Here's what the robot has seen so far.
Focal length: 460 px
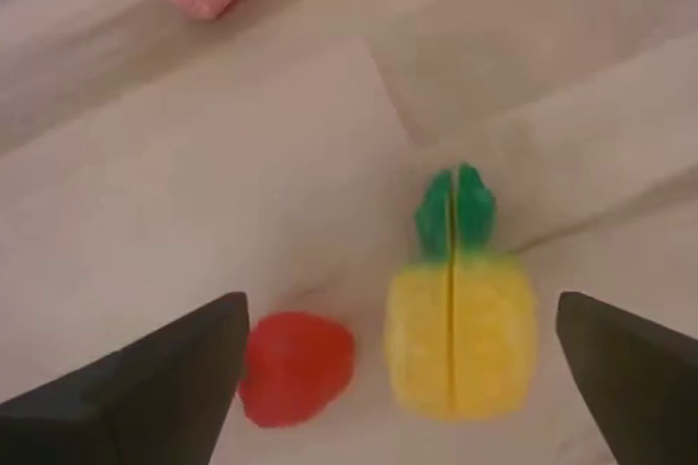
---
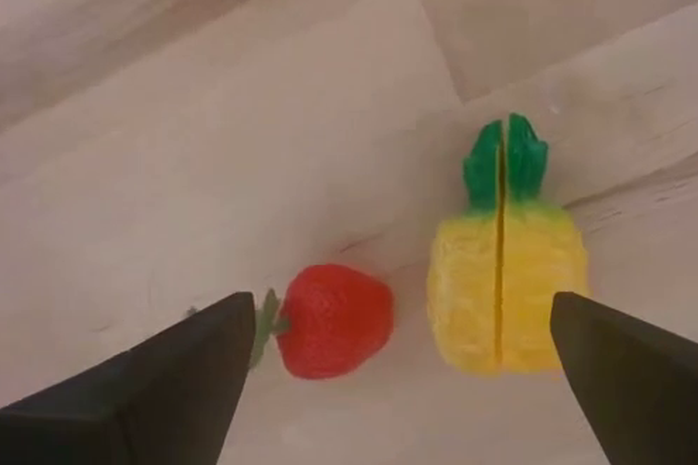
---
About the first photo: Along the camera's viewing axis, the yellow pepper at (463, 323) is 0.131 m out.
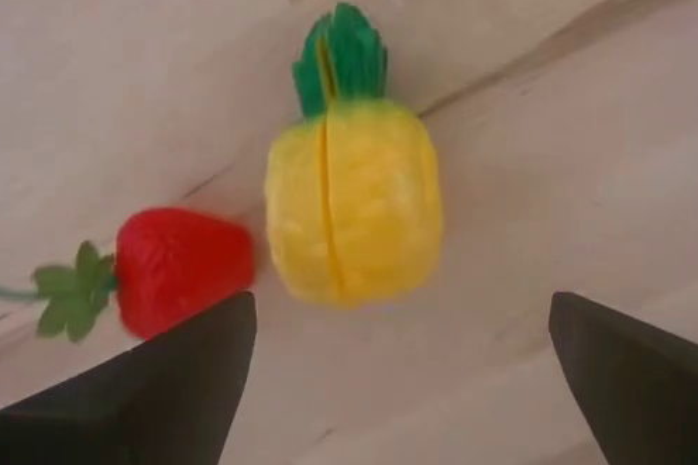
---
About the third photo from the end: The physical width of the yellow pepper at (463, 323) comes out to 0.044 m.
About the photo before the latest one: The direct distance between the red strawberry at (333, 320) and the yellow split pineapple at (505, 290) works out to 0.056 m.
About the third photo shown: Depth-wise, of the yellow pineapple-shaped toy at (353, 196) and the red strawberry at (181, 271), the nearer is the yellow pineapple-shaped toy.
